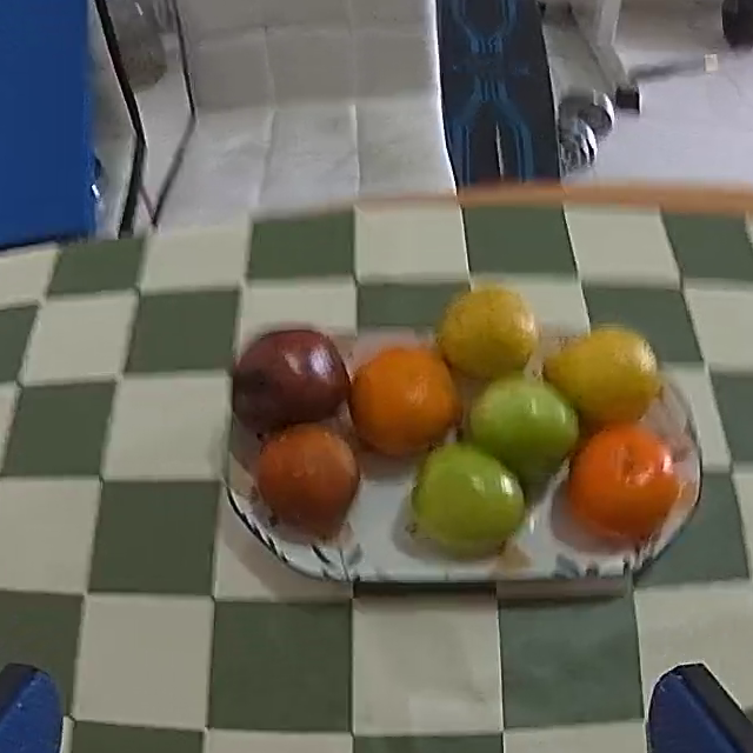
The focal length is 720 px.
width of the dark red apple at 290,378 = 6.3 cm
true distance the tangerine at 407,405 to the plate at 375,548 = 8.1 cm
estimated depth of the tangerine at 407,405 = 38.8 cm
